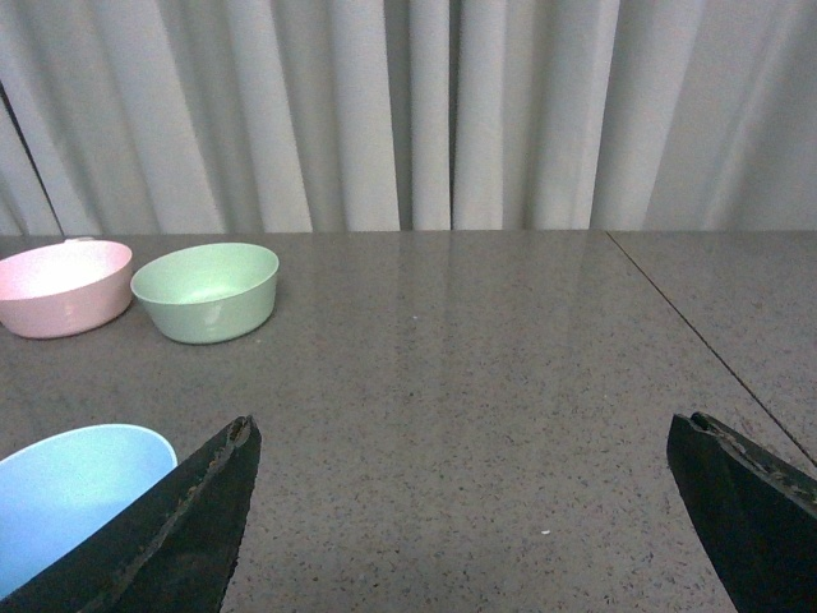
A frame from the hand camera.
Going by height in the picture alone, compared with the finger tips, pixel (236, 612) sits lower.
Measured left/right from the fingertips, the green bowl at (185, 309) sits 178 millimeters to the left.
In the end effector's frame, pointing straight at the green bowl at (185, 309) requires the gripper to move down.
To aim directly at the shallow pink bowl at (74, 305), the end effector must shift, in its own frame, down.
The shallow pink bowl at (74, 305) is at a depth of 410 millimeters.
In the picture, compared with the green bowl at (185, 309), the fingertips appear lower.
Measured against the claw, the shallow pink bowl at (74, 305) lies left.
